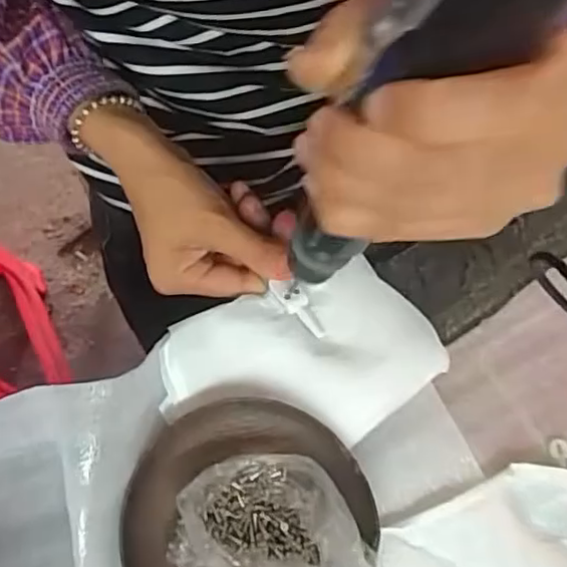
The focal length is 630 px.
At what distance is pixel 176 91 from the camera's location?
391mm

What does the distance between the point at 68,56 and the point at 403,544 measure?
0.312m

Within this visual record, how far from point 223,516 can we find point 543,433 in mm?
171

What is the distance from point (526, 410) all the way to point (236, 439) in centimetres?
15.5

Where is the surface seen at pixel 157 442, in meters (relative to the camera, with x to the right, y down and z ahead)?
(-0.065, 0.076, 0.309)

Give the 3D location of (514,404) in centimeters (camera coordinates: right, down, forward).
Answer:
(11.7, 6.1, 35.8)

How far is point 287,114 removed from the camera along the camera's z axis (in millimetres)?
394

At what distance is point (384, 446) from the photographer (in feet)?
1.100

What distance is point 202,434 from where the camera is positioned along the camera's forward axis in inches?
12.41

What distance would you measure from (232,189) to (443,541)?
0.690 ft

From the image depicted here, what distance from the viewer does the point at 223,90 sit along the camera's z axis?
38.7 centimetres

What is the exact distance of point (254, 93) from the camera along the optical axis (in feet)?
1.276

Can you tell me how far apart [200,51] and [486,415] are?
0.851 feet

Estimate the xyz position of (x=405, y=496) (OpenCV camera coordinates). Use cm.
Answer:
(5.6, 10.3, 33.2)

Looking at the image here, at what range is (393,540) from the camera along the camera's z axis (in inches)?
12.61

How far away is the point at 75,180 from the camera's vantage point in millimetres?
1000

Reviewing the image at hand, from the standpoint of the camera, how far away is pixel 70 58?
1.115ft
